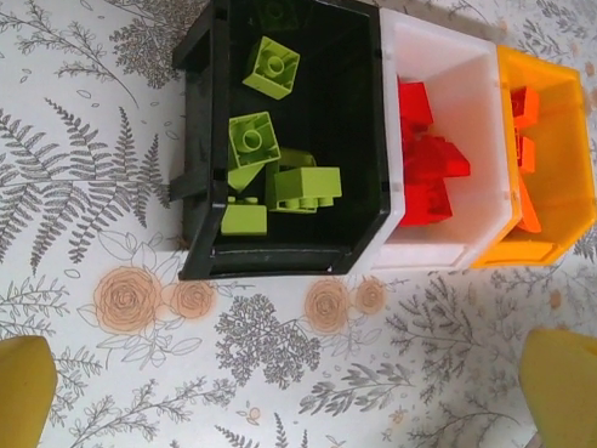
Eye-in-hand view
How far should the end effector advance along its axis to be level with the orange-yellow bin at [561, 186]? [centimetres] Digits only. 32
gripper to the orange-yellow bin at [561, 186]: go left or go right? right
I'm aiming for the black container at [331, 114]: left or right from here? right
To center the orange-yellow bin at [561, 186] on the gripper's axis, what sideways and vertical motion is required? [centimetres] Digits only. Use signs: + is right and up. [26, -12]
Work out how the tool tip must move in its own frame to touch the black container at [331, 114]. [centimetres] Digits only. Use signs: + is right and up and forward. [4, -4, 27]
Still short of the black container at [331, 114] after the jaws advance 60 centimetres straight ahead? No.
